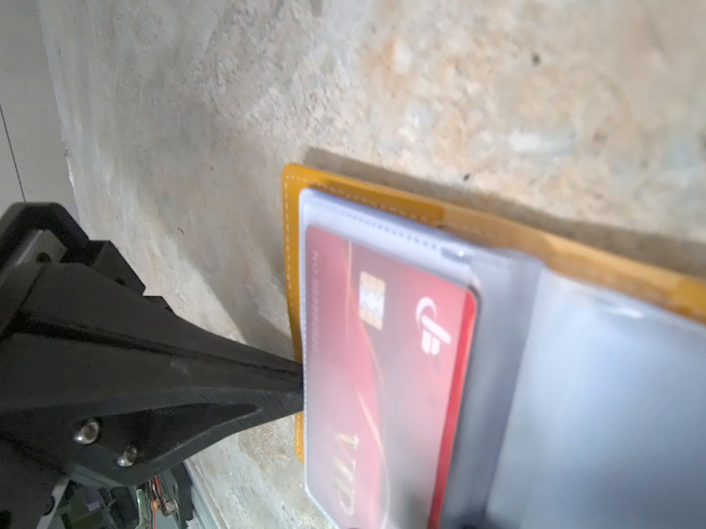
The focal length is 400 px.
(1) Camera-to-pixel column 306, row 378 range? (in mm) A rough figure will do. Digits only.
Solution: 120
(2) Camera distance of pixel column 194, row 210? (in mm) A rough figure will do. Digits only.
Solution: 210
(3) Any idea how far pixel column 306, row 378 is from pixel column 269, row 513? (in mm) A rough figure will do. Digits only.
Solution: 125
